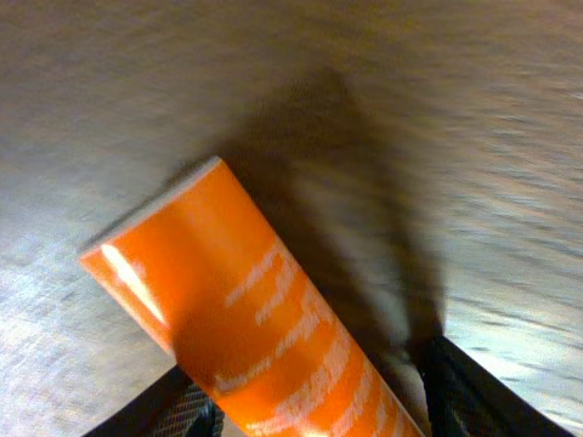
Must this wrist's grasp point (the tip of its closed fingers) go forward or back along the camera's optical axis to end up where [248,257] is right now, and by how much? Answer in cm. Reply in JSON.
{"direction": "back", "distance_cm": 2.7}

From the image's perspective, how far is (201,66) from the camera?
0.077 metres

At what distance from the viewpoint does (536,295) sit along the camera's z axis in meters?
0.087

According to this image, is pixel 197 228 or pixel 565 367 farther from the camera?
pixel 565 367

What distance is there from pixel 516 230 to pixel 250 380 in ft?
0.206

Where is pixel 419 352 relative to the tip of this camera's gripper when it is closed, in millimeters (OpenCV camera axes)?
(24, 0, 2)

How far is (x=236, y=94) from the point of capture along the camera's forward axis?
78 mm

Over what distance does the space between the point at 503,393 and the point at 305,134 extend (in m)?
0.059

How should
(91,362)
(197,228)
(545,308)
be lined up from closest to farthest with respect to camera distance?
1. (197,228)
2. (545,308)
3. (91,362)

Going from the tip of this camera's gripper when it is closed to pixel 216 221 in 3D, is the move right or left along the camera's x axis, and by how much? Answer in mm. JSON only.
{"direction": "left", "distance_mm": 21}

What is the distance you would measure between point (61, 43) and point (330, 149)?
0.179 feet

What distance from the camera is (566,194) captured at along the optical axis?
7.7 cm

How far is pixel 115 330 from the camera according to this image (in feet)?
0.341

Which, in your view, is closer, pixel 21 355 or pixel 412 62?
pixel 412 62

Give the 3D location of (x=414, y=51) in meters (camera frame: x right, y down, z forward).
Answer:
(0.023, -0.031, 0.071)

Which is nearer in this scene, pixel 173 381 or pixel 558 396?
pixel 173 381

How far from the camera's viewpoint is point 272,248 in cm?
7.2

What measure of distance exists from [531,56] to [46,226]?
0.107 m

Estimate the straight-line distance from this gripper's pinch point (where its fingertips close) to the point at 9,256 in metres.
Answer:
0.079

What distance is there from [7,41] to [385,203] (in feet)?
0.260

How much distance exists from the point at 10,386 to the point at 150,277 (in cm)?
8.4

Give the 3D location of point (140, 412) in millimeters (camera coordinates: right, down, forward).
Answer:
(-24, 30, 64)

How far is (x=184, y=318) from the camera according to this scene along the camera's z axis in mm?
66

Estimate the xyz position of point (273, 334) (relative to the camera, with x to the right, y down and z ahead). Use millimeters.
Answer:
(-3, 20, 68)

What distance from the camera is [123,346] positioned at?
10.6 cm

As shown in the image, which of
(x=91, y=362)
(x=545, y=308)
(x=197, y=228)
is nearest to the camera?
(x=197, y=228)

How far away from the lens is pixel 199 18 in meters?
0.073
